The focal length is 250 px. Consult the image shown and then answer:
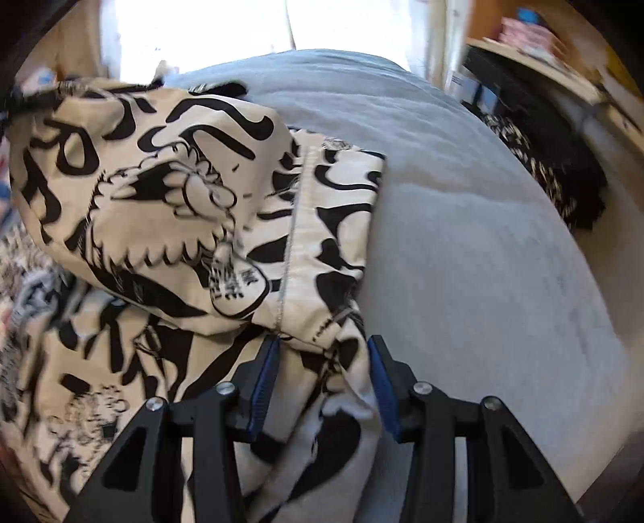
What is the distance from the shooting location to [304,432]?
0.104 meters

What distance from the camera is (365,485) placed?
95 millimetres

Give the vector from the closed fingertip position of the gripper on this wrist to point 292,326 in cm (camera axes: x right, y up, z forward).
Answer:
(-1.7, 1.1, -0.6)

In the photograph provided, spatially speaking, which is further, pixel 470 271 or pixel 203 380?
pixel 470 271

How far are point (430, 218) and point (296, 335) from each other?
16.3 cm

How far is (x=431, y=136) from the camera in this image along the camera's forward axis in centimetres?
31.6

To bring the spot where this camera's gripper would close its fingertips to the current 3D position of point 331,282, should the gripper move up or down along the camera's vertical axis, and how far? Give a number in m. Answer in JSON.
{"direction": "up", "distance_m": 0.033}

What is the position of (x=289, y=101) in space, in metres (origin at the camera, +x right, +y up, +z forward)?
(-0.064, 0.329, 0.373)

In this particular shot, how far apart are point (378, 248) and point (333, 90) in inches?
17.63

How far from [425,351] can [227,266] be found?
0.441ft

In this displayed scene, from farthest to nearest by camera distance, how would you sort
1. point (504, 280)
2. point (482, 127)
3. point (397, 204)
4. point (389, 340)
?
point (482, 127) > point (397, 204) > point (504, 280) > point (389, 340)

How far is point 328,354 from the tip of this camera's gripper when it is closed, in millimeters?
9

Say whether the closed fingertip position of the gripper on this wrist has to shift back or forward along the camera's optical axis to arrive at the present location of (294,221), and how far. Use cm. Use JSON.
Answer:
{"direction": "forward", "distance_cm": 4.6}

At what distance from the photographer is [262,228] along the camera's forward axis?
0.170 meters

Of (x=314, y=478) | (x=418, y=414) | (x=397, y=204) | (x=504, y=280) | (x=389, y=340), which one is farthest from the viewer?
(x=397, y=204)

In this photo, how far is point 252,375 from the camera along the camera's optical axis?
86mm

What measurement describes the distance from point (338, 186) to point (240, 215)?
0.089 m

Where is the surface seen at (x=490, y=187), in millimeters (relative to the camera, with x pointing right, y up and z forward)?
(217, 116, 251)

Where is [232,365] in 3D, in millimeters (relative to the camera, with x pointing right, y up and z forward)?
(-51, -50, 126)

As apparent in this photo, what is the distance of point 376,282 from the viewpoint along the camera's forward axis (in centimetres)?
16.7

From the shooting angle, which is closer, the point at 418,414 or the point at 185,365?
the point at 418,414

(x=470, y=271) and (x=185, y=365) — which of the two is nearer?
(x=185, y=365)

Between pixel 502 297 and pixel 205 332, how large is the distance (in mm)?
219

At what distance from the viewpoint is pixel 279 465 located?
0.093 m

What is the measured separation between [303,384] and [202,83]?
804 mm

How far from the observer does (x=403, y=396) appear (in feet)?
0.238

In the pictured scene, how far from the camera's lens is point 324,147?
24.9cm
